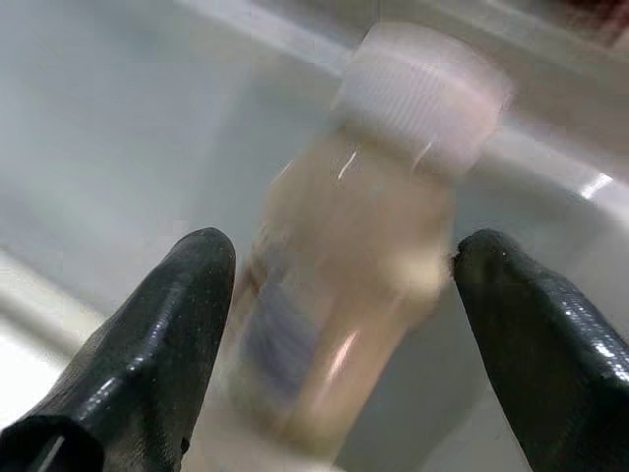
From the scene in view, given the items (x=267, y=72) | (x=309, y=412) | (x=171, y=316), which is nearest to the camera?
(x=171, y=316)

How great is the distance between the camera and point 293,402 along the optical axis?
0.280 feet

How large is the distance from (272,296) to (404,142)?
43 millimetres

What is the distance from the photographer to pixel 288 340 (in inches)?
3.21

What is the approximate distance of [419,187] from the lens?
0.08 meters

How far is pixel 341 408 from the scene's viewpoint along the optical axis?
8.7 centimetres

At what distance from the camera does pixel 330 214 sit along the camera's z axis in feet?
0.28

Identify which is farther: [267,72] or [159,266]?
[267,72]

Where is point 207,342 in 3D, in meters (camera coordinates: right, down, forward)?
(-0.021, 0.022, 0.079)

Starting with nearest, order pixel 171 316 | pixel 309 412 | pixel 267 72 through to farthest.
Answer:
pixel 171 316 < pixel 309 412 < pixel 267 72

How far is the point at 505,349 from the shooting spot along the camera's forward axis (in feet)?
0.25

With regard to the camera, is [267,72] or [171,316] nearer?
[171,316]

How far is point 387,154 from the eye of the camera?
84mm

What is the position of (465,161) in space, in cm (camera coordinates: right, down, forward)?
(3.3, -1.5, 8.7)

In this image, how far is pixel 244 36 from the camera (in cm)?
13.8

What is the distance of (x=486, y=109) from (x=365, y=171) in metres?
0.03

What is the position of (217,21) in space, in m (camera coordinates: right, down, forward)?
(-0.034, -0.072, 0.138)

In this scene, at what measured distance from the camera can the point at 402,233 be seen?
8.4cm

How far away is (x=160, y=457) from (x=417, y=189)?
6.7cm

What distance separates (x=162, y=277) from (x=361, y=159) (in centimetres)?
4.6
